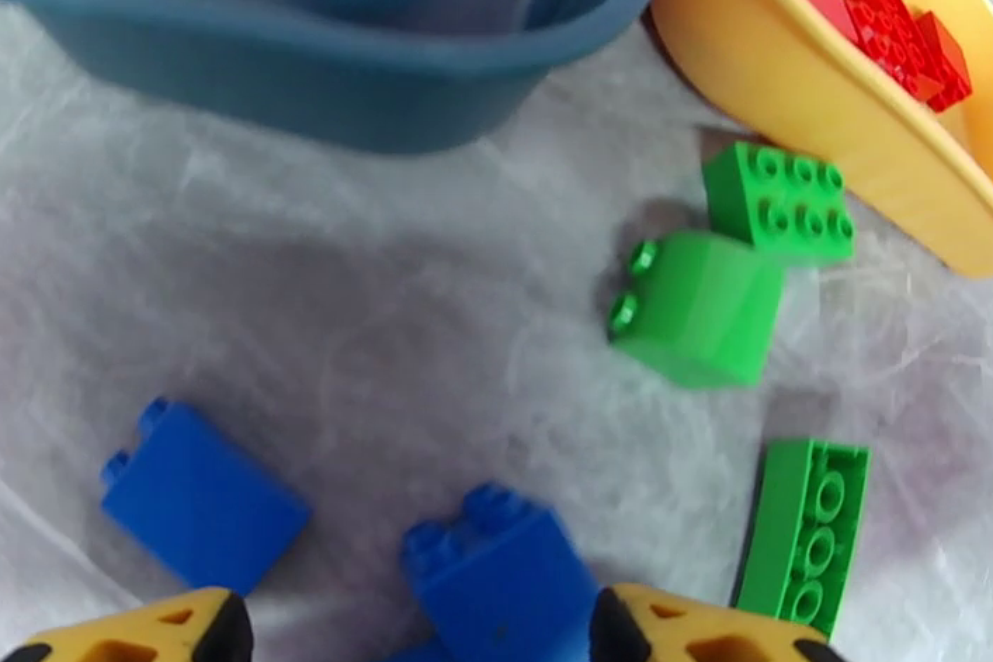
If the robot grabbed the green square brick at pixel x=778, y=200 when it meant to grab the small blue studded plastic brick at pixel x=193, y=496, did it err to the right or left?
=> right
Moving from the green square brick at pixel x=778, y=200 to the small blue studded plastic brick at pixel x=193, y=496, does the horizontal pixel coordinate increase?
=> no
